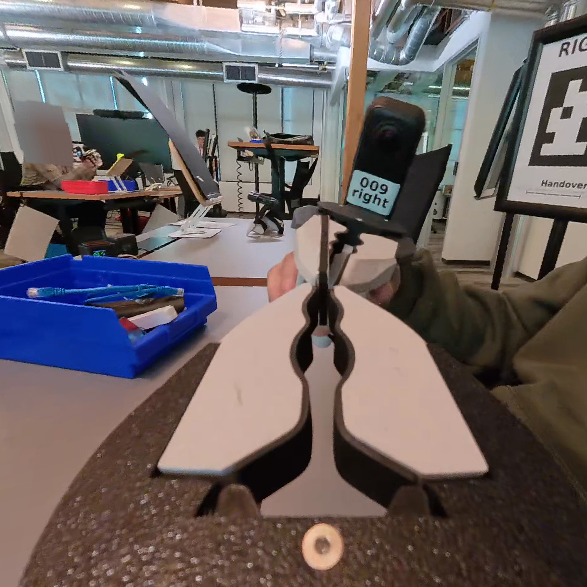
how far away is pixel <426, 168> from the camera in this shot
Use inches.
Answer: 48.8 inches
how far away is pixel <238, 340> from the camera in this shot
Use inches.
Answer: 3.8 inches
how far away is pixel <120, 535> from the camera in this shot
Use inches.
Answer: 2.1 inches
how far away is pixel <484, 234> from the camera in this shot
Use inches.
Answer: 154.3 inches
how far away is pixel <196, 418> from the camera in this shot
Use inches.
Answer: 2.9 inches
